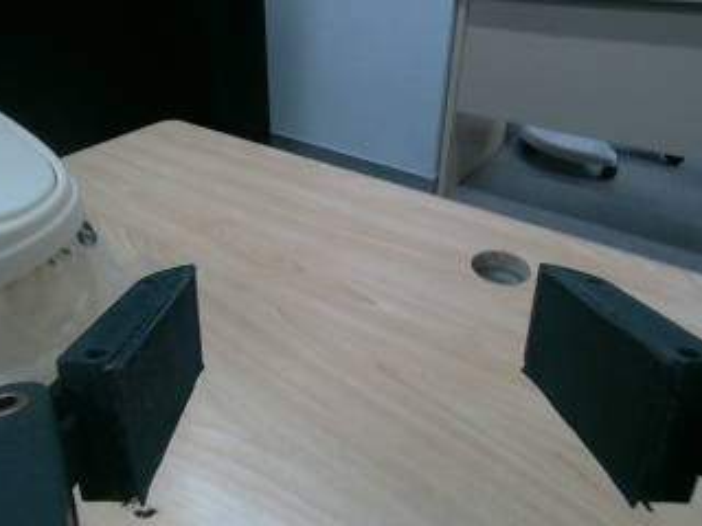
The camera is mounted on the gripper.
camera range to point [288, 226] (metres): 0.465
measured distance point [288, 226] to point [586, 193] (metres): 1.536
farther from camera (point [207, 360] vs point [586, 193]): point [586, 193]
